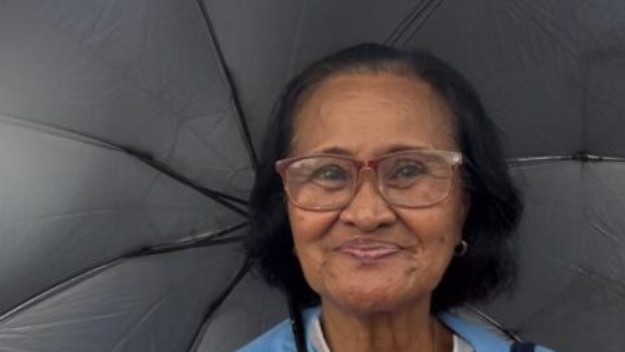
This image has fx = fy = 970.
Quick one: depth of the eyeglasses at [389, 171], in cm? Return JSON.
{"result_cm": 76.1}
